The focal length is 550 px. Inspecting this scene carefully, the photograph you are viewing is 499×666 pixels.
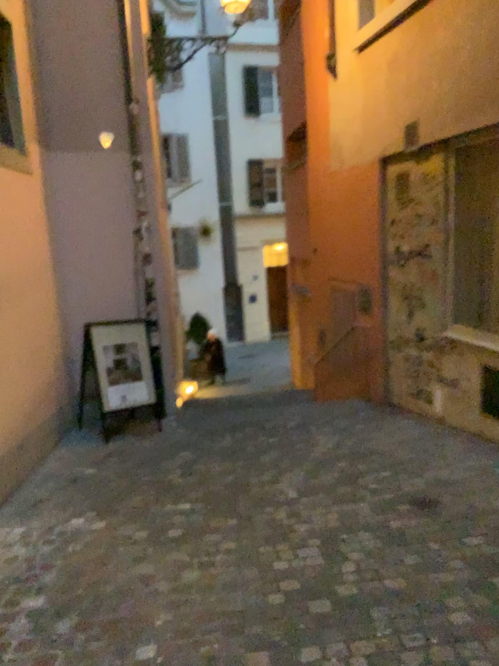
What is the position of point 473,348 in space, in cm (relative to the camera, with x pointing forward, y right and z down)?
(446, 181, 18)

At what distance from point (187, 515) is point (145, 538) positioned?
365mm

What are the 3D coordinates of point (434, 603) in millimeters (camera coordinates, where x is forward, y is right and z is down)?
(2273, 761, 1139)

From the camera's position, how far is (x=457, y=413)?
15.2 ft

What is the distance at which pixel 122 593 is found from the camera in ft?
8.32

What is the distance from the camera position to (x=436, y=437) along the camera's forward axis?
4.51m

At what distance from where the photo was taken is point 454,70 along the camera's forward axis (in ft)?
13.9

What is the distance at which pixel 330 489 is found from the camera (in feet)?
12.0

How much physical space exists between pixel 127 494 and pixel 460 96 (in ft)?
12.4

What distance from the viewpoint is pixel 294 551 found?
9.30 ft

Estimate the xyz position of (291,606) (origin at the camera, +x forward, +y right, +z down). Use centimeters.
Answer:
(237, 18, 120)

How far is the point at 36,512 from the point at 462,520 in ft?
8.36

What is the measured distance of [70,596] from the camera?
2.54 meters

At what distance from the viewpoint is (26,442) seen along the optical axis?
439 centimetres

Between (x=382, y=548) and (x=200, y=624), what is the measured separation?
999 mm

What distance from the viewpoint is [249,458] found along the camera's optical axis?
4465mm

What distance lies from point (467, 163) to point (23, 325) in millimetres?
3861

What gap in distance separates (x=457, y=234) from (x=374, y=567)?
3179mm
